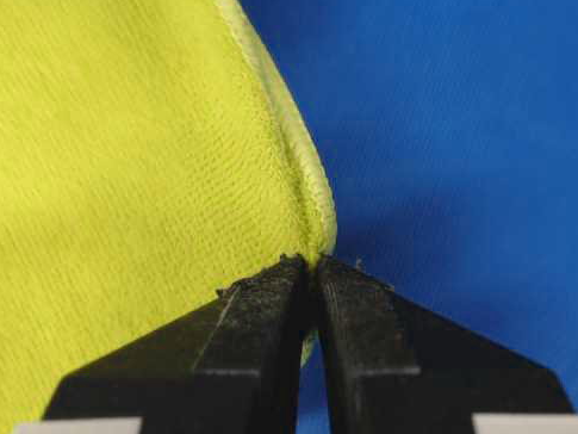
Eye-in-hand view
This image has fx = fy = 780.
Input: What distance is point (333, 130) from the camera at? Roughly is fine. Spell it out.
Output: Twenty-three centimetres
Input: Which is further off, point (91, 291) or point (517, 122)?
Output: Point (517, 122)
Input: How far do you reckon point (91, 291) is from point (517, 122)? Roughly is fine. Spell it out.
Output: Thirteen centimetres
